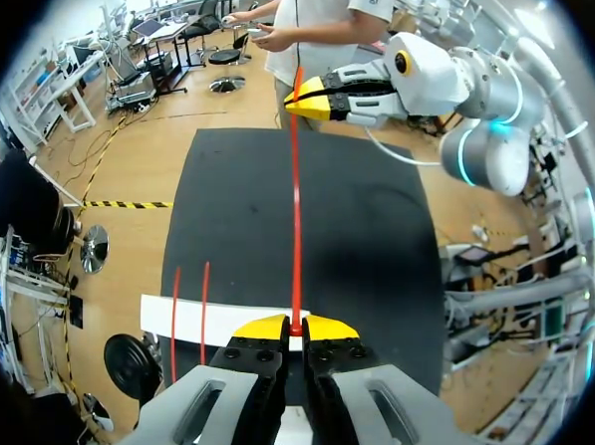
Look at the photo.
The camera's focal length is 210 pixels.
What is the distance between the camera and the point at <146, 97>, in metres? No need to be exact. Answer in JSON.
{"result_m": 1.49}
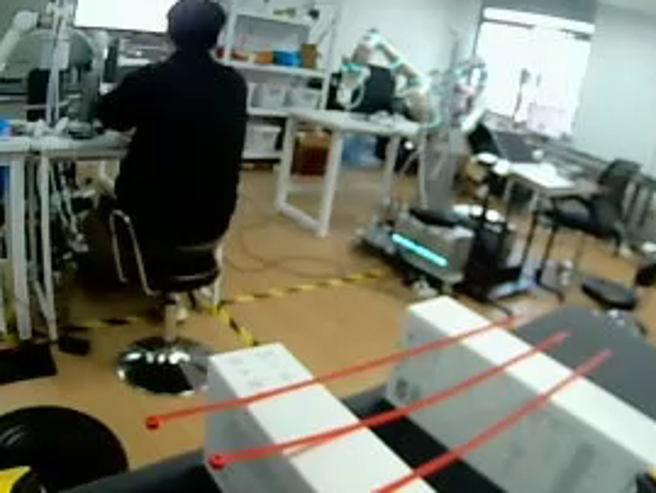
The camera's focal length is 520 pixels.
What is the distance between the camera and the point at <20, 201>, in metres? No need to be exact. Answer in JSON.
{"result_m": 1.52}
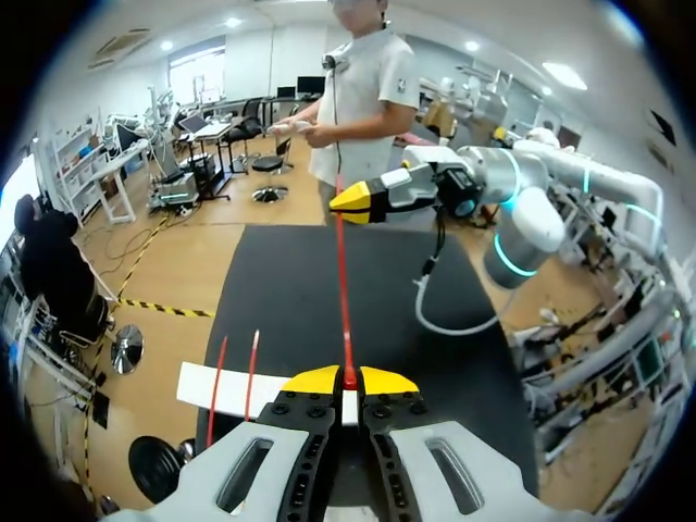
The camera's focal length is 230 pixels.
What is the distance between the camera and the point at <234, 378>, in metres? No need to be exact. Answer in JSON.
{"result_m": 0.26}
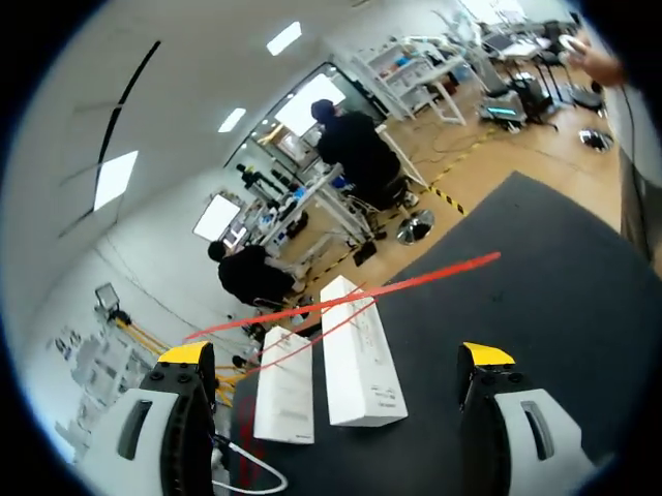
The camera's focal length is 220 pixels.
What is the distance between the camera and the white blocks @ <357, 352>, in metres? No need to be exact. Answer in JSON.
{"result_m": 0.29}
